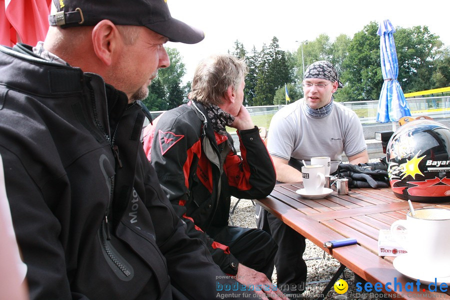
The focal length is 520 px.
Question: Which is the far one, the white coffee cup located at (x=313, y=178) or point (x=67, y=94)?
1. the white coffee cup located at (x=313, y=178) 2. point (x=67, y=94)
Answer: 1. the white coffee cup located at (x=313, y=178)

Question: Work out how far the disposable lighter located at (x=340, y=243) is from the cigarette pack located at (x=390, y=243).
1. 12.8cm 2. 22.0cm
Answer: 1. 12.8cm

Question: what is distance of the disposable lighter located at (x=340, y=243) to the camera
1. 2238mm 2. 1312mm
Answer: 2. 1312mm

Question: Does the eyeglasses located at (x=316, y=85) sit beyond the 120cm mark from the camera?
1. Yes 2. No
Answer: 1. Yes

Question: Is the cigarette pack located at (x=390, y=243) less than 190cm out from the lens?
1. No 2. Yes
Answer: 2. Yes

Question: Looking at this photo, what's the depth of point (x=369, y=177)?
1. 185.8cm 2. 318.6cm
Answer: 1. 185.8cm

